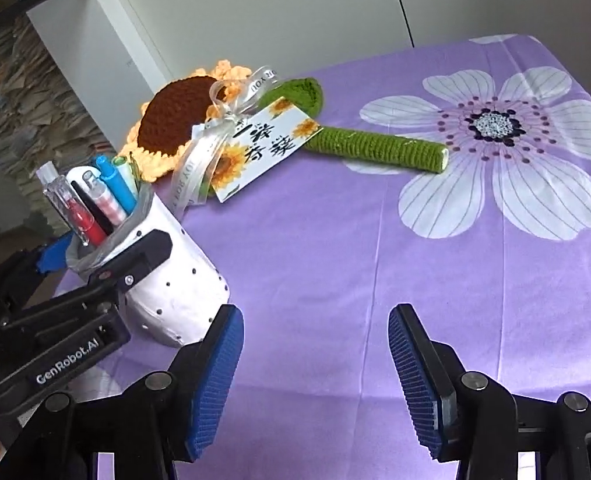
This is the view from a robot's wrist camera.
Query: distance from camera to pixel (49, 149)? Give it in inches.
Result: 41.4 in
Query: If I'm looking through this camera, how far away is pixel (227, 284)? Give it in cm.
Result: 26.0 cm
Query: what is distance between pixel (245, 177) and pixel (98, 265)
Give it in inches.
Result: 6.3 in
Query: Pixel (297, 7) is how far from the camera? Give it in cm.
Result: 56.4 cm
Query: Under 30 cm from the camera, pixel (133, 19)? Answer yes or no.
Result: no
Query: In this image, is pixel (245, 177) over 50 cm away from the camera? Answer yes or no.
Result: no
